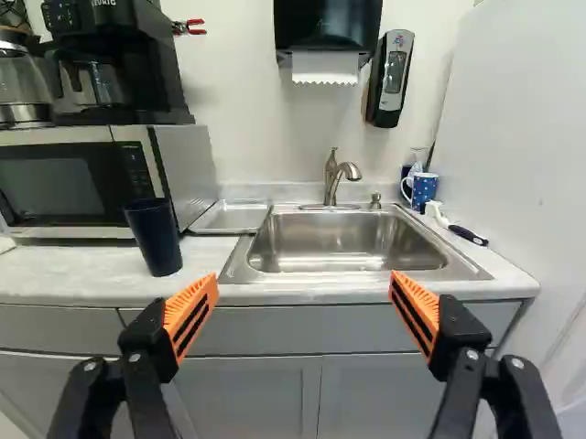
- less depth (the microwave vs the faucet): The microwave
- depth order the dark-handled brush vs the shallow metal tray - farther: The shallow metal tray
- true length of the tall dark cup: 18.7 centimeters
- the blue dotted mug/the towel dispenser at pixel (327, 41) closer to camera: The towel dispenser
